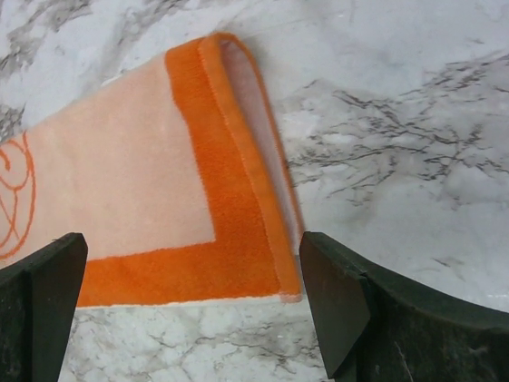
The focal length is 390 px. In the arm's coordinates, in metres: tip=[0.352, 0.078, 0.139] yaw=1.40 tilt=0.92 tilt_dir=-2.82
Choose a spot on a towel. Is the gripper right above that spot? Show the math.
Towel: at (148, 171)
Where the gripper would land: (299, 203)
Offset right in the picture ~ -0.120 m
Offset up in the picture ~ 0.019 m
Picture right, in the arm's axes = (cos(yaw), sin(yaw)) = (cos(1.40), sin(1.40)) = (0.170, 0.985)
Picture up, in the arm's axes = (-sin(yaw), cos(yaw)) = (-0.985, 0.170)
Move = offset right * picture right + offset up * picture up = -0.120 * (0.170, 0.985) + 0.019 * (-0.985, 0.170) = (-0.039, -0.115) m
Goal = tip + move = (0.352, 0.078) + (-0.039, -0.115) = (0.313, -0.037) m
Distance to move = sqrt((-0.039)**2 + (-0.115)**2) = 0.121 m
Lined up (within 0.02 m)? 0.121 >= 0.02, so no
